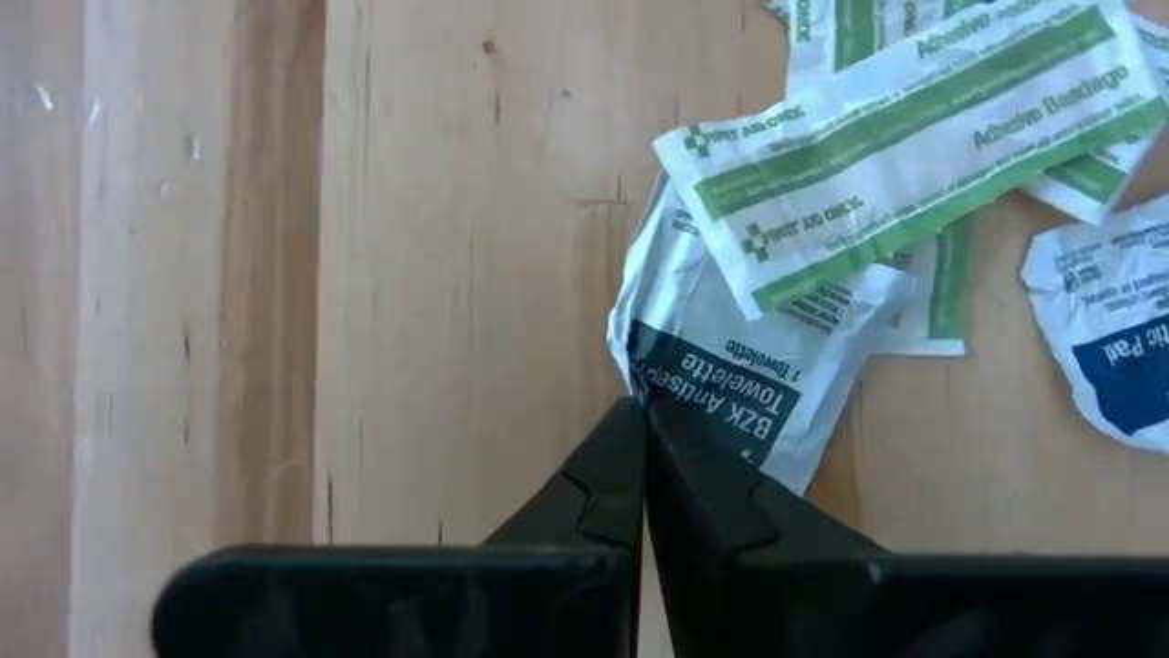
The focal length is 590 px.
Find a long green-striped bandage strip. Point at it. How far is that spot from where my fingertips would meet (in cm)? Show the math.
Where the fingertips would meet: pixel (643, 438), depth ≈ 11.0 cm
Long green-striped bandage strip: pixel (903, 148), depth ≈ 9.1 cm
Ahead = object depth - fingertip depth = 9.1 - 11.0 = -1.9 cm
Right of the fingertips ≈ 3.9 cm
Down from the fingertips ≈ -4.8 cm
Straight-line distance = sqrt(ahead^2 + right^2 + down^2) = sqrt((-1.9)^2 + 3.9^2 + (-4.8)^2) = 6.5 cm
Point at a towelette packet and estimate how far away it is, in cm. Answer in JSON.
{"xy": [740, 373], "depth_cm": 9.4}
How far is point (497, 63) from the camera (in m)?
0.092
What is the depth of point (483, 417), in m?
0.095
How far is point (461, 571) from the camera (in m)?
0.034
